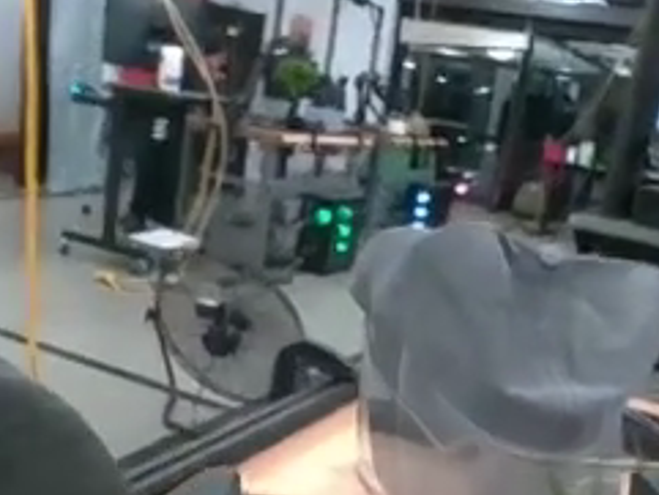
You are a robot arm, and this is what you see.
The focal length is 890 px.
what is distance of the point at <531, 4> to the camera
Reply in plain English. The point at <531, 4> sits about 18.6 feet away.
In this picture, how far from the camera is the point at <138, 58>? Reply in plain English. It's roughly 16.1 feet from the lens.
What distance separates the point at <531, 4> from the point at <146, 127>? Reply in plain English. Looks like 8.2 feet.
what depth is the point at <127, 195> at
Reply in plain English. The depth is 16.5 feet.
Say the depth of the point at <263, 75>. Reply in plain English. Around 17.0 feet.
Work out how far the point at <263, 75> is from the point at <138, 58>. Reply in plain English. Around 2.3 feet.
